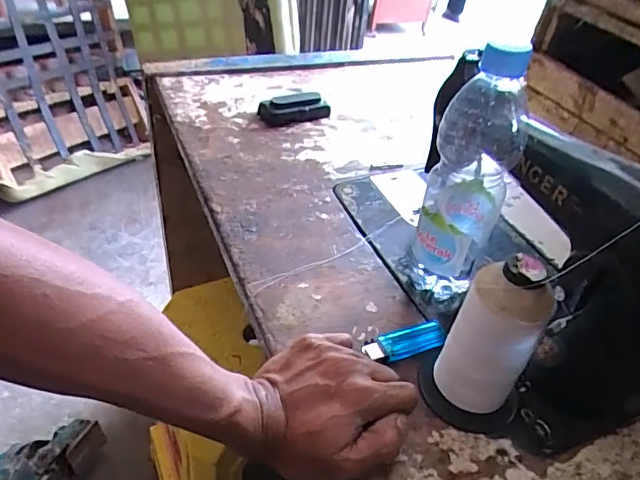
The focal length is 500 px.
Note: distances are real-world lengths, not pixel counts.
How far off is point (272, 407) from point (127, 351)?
12.7cm

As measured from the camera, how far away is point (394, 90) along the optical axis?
1.010 metres

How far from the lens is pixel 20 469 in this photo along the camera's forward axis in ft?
2.877

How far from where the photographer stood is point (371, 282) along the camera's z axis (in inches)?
19.39

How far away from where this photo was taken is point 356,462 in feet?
1.070

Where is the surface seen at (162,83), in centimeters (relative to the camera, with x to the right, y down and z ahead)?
(-24.8, -24.7, 78.4)

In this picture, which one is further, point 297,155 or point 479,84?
point 297,155

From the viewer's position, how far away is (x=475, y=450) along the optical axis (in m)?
0.369

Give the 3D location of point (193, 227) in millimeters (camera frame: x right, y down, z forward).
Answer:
(-264, -26, 1033)

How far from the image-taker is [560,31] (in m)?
0.967

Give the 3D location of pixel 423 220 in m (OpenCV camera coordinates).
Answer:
(0.092, -0.017, 0.441)

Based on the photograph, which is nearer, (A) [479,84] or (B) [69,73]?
(A) [479,84]

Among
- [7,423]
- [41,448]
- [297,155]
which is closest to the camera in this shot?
[297,155]

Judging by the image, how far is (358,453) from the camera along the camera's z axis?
32.8 centimetres

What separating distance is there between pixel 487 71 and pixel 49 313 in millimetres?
325

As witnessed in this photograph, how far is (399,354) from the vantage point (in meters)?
0.428

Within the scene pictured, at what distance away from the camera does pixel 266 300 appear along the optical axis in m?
0.457

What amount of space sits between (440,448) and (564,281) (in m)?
0.154

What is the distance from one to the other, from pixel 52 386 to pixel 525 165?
364 mm

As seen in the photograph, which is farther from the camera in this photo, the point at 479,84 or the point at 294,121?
the point at 294,121

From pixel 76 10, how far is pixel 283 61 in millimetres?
1096

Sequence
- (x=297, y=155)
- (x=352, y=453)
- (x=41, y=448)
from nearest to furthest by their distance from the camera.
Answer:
1. (x=352, y=453)
2. (x=297, y=155)
3. (x=41, y=448)

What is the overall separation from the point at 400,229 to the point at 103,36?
1425 millimetres
